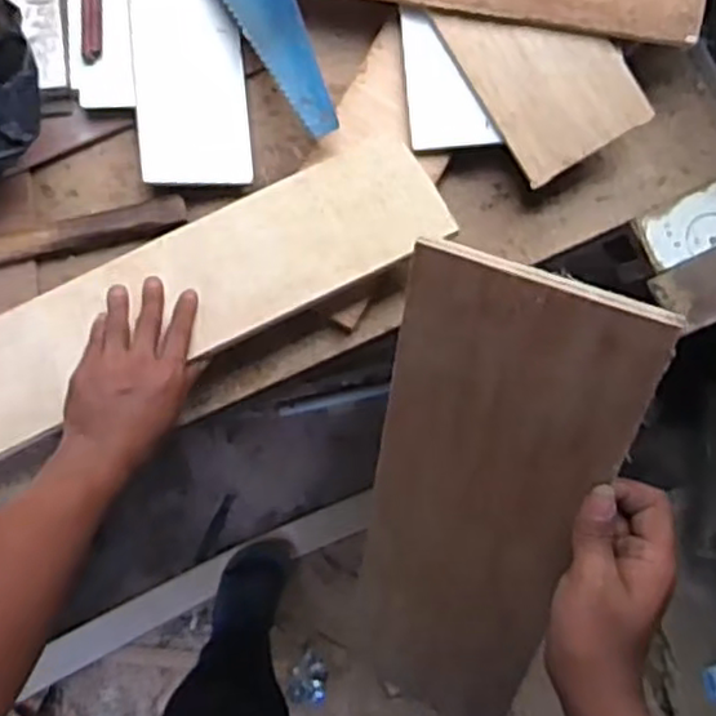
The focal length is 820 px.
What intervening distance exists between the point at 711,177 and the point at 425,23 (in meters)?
0.316

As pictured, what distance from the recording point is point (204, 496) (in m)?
1.471

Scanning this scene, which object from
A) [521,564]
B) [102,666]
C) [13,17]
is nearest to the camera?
[521,564]

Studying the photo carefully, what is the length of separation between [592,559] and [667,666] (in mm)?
1148

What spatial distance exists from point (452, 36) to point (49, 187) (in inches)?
15.53

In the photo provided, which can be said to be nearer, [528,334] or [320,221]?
[528,334]

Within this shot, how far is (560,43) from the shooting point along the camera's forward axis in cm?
73.4

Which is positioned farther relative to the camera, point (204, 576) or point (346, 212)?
point (204, 576)

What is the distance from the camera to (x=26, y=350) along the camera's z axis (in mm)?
692

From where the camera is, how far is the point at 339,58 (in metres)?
0.767

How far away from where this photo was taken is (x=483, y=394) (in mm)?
513

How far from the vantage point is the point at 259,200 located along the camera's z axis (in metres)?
0.733

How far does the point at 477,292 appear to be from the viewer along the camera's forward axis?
0.469 m

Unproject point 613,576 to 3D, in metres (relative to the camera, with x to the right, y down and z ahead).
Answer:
(0.150, 0.128, 0.494)

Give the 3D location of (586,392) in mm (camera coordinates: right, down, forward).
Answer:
(129, 20, 474)

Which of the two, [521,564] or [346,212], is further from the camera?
[346,212]

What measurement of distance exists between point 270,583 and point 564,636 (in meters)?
1.038

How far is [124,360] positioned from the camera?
63.9cm

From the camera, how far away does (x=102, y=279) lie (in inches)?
27.81

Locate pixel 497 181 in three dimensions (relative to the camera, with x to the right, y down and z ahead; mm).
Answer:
(133, -170, 790)

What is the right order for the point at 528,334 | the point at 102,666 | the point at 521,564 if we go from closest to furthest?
1. the point at 528,334
2. the point at 521,564
3. the point at 102,666

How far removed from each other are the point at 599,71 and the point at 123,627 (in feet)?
3.956

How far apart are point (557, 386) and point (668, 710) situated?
1.233 meters
